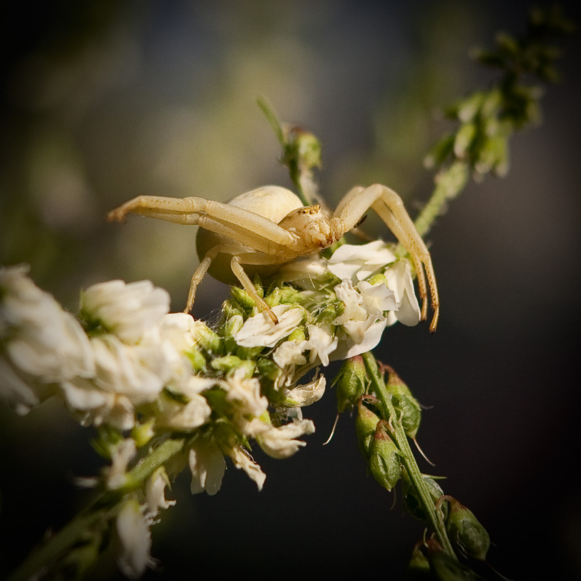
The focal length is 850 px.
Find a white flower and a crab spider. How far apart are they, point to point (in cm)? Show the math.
White flower: pixel (125, 307), depth: about 3.9 cm
Crab spider: pixel (279, 233), depth: about 4.7 cm
Offset across the image: about 0.8 cm
Depth offset = 4.7 - 3.9 = 0.8 cm
Total distance = sqrt(offset across the image^2 + depth offset^2) = sqrt(0.8^2 + 0.8^2) = 1.1 cm
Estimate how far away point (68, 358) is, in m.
0.04
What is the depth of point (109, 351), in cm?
3.8
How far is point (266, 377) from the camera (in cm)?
4.1
